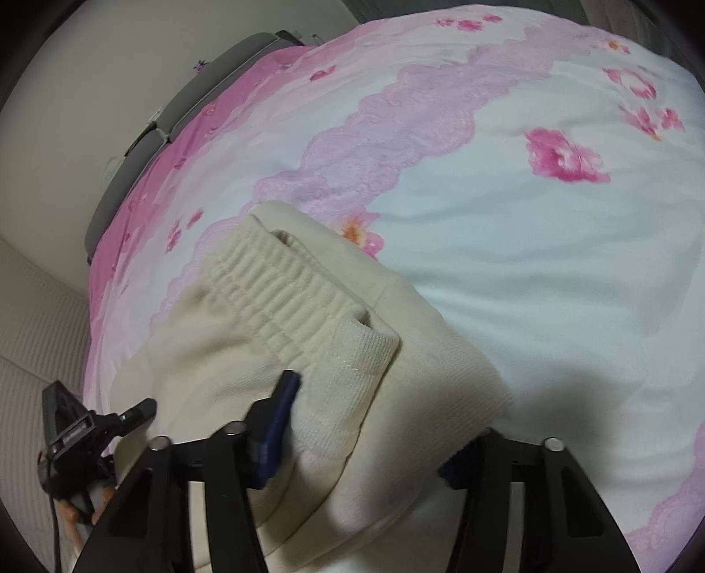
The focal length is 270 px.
<question>I'd like the distance from the camera to the surface at 310,176.</question>
<answer>8.6 in</answer>
<question>What's the distance from my viewpoint to the surface at 407,94?</question>
<answer>8.3 in</answer>
<question>please estimate depth for the surface at 517,275</question>
<answer>4.6 in</answer>
<question>For this image, determine the depth of the surface at 559,420.</question>
<answer>3.2 in</answer>
<question>Who is nearer to the camera, the surface at 228,189 or the surface at 335,478?</question>
<answer>the surface at 335,478</answer>
<question>Estimate how far from the lens the surface at 562,293 is.</question>
<answer>4.0 in</answer>
